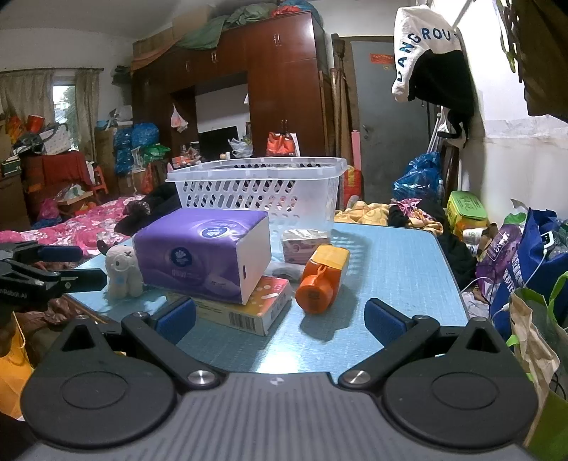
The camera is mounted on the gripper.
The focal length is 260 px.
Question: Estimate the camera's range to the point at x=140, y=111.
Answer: 3.13 metres.

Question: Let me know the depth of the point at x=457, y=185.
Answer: 1.42 metres.

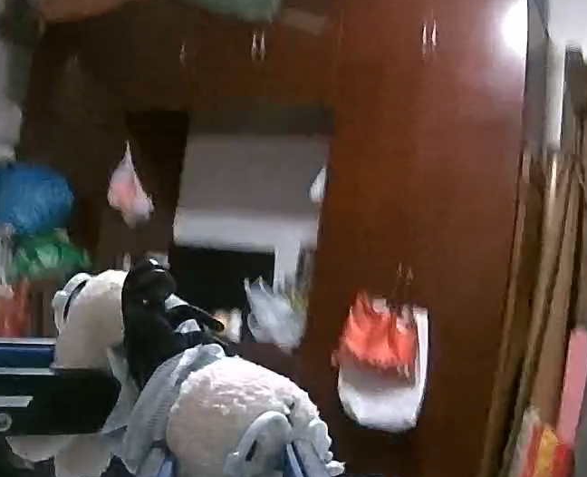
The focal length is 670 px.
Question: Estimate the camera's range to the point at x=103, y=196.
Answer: 3.29 metres.

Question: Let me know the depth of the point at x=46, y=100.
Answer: 3.59 metres.

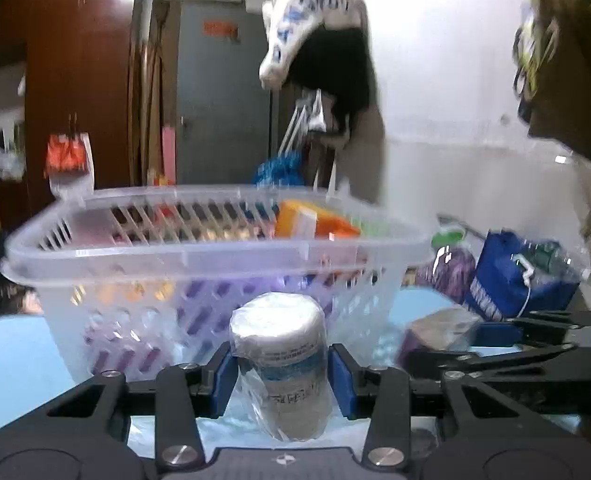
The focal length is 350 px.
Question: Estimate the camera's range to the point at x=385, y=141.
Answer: 1.32 metres.

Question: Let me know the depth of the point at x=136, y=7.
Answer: 1.94 metres.

